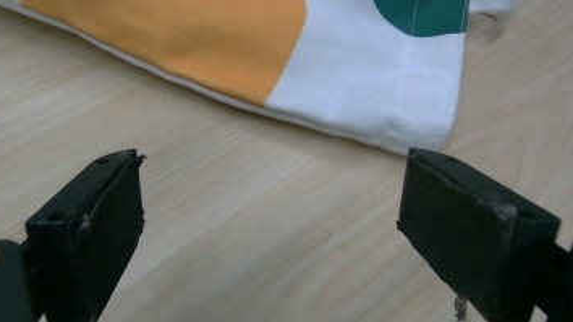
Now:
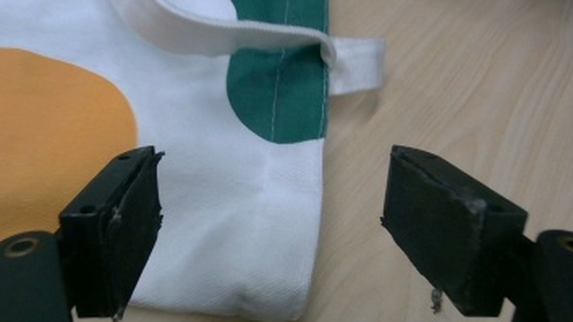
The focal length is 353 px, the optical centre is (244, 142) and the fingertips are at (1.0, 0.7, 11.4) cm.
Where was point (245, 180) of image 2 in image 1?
[389, 55]
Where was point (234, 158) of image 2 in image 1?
[380, 42]
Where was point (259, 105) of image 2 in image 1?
[402, 8]
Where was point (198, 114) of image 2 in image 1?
[349, 4]
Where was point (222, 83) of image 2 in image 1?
out of view
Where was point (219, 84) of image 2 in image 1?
out of view
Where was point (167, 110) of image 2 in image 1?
out of view
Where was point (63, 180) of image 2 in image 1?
[253, 21]
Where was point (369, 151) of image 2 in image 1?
[491, 65]
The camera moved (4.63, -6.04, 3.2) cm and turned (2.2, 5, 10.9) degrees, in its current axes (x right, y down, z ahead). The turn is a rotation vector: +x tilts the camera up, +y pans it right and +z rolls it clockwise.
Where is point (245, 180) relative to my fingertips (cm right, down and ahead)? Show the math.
In image 1: (389, 55)
Lens distortion: small
Without the rotation = (389, 55) rotated by (-2.2, -5, -10.9) degrees = (336, 50)
Parallax in y = 50 − 180 = -130 px
Pixels from centre = 50 − 142 = -92 px
Depth = (focal length × move down − pixels from centre × move ahead) / parallax = (353 × (-6.04) − (-92) × 3.2) / (-130) = (-2132.12 − (-294.4)) / (-130) = -1837.72 / (-130) = 14.1 cm
Right of the camera = (x − centre x) × depth / focal length = (245 − 244) × 14.1 / 353 = 0.0 cm
Down from the camera = (y − centre y) × depth / focal length = (180 − 142) × 14.1 / 353 = 1.5 cm
Offset = (right, down, depth) − fingertips = (0.0, 1.5, 14.1) − (1.0, 0.7, 11.4) = (-1.0, 0.8, 2.7) cm
Between the fingers? no
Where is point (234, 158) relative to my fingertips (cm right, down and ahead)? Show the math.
In image 1: (380, 42)
Lens distortion: small
Without the rotation = (380, 42) rotated by (-2.2, -5, -10.9) degrees = (326, 39)
Parallax in y = 39 − 158 = -119 px
Pixels from centre = 39 − 142 = -103 px
Depth = (focal length × move down − pixels from centre × move ahead) / parallax = (353 × (-6.04) − (-103) × 3.2) / (-119) = (-2132.12 − (-329.6)) / (-119) = -1802.52 / (-119) = 15.1 cm
Right of the camera = (x − centre x) × depth / focal length = (234 − 244) × 15.1 / 353 = -0.4 cm
Down from the camera = (y − centre y) × depth / focal length = (158 − 142) × 15.1 / 353 = 0.7 cm
Offset = (right, down, depth) − fingertips = (-0.4, 0.7, 15.1) − (1.0, 0.7, 11.4) = (-1.4, 0.0, 3.7) cm
Between the fingers? no
